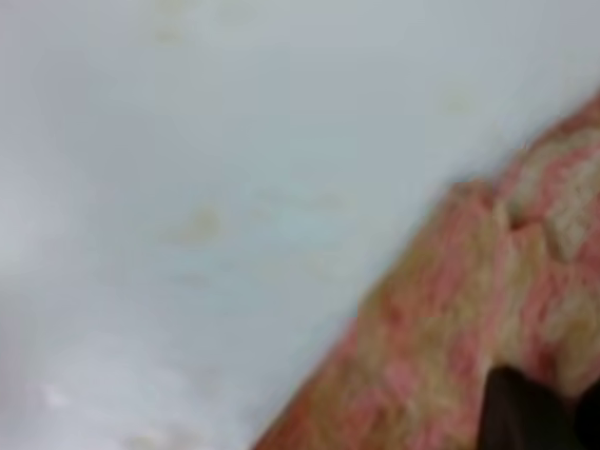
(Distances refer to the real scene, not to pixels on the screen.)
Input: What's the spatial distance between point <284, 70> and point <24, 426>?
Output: About 11.1 centimeters
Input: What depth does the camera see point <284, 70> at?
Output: About 14.3 centimeters
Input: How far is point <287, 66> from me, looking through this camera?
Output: About 14.3 centimeters
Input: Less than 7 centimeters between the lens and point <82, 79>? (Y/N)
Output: N
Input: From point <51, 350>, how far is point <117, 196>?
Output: About 4.3 centimeters
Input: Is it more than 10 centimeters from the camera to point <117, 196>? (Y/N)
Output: Y
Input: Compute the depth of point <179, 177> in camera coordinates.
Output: About 15.0 centimeters
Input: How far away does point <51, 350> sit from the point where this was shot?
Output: About 15.9 centimeters
